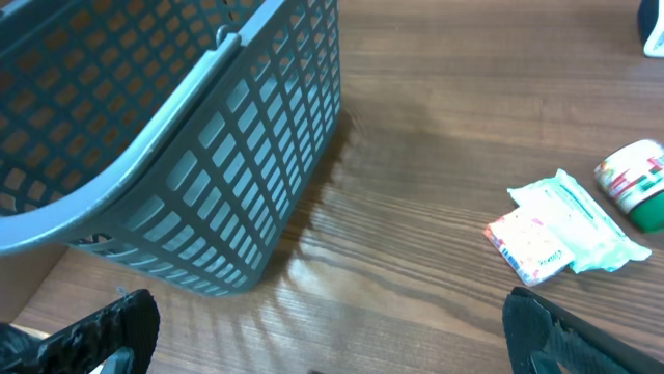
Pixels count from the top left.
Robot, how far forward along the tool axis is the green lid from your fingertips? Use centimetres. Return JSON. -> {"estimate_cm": 23.2}
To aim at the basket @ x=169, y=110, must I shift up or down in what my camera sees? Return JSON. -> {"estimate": "up"}
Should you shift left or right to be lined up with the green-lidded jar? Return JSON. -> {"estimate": "right"}
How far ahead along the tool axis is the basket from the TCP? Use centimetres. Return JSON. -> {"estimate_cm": 11.1}
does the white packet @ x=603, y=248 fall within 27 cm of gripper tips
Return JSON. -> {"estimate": false}
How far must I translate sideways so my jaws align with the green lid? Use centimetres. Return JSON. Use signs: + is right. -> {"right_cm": 32.9}
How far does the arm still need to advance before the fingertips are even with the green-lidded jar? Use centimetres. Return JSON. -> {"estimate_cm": 26.1}
